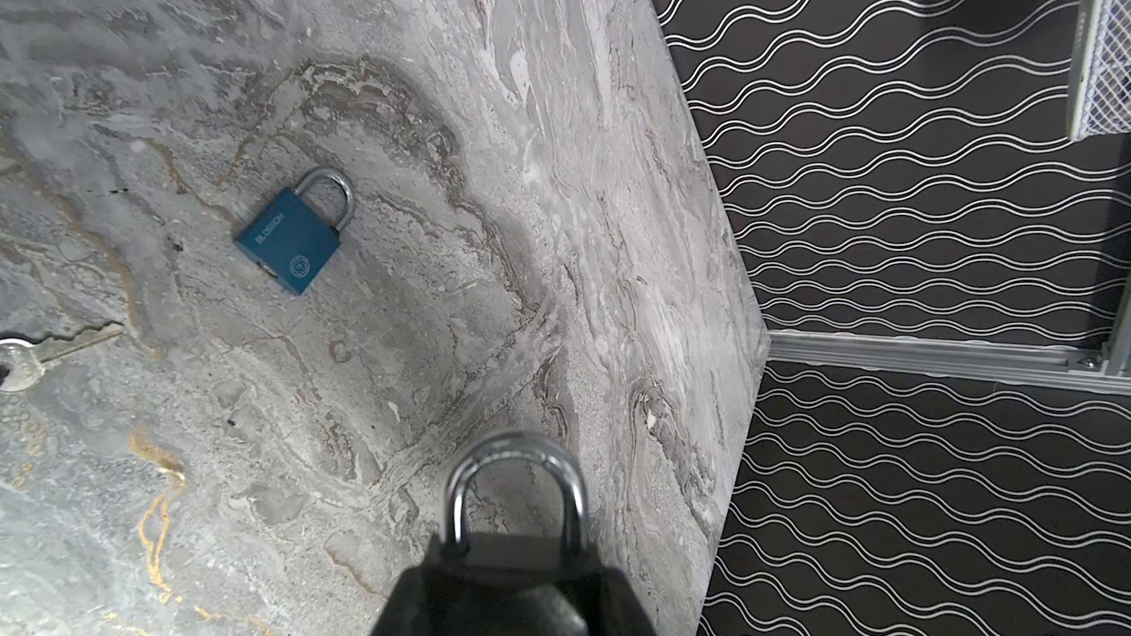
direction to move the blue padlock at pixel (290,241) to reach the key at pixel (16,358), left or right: left
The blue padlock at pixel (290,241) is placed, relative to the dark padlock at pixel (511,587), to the left in this shot.
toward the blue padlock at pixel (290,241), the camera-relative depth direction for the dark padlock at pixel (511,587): farther
